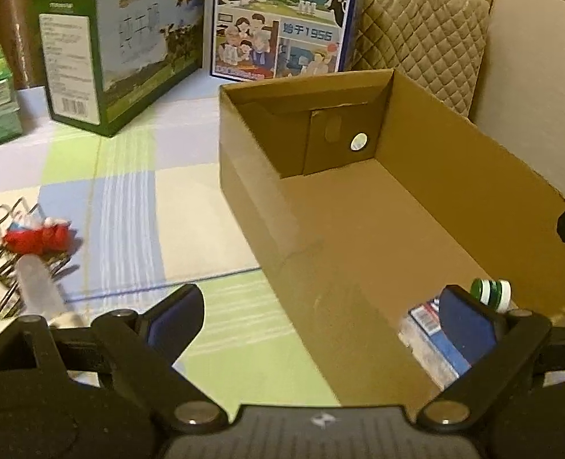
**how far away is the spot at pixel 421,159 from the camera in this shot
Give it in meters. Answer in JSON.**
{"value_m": 0.462}

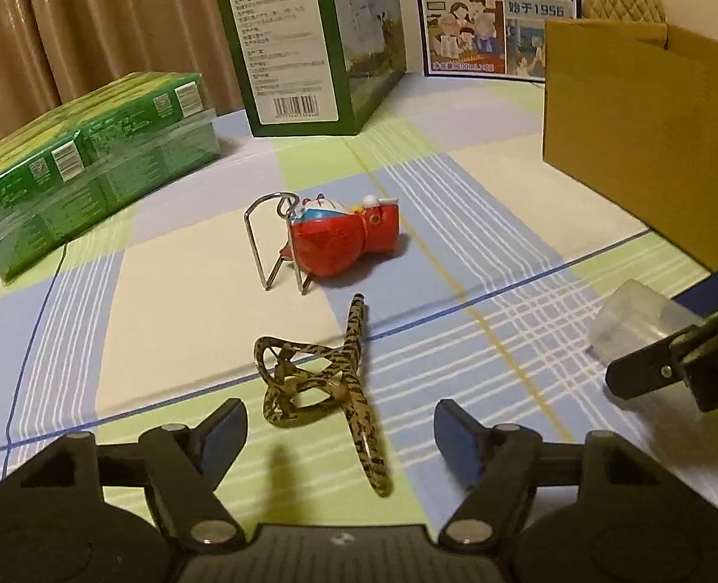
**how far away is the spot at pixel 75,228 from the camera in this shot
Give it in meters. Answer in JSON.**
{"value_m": 0.347}

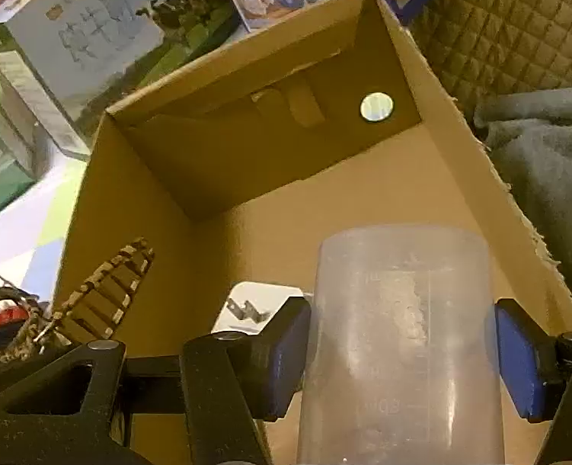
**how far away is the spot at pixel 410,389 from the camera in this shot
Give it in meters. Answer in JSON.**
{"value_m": 0.114}

